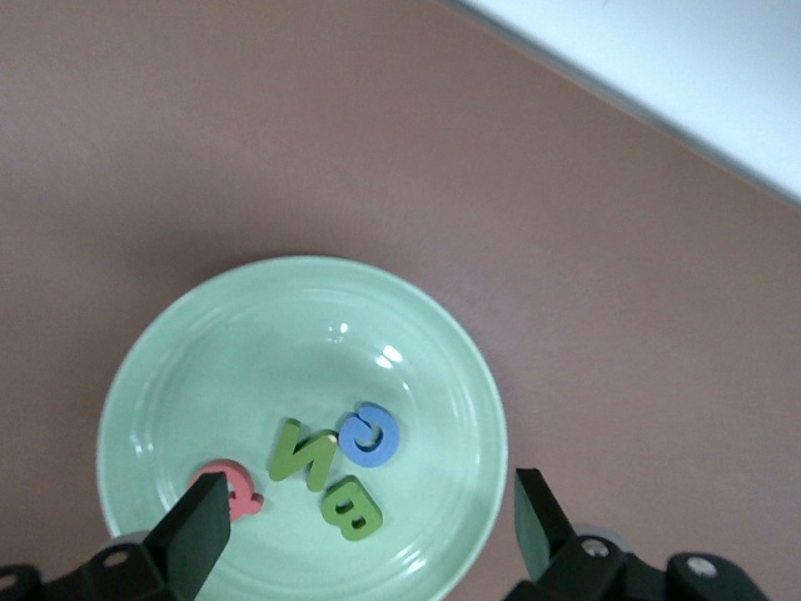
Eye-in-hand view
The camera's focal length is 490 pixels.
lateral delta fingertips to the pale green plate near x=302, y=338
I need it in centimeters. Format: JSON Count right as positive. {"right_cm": -4}
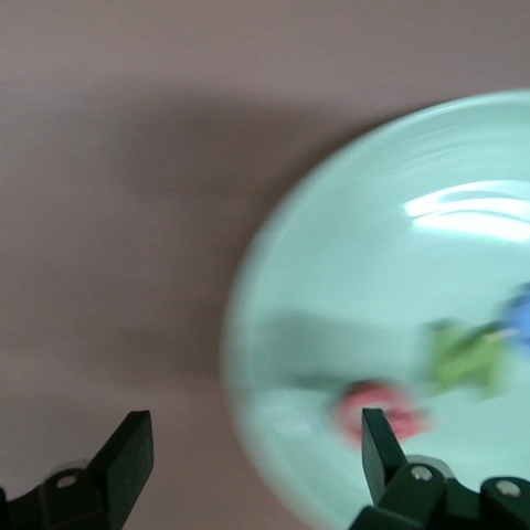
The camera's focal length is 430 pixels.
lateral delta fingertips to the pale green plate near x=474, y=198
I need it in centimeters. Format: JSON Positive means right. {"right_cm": 9}
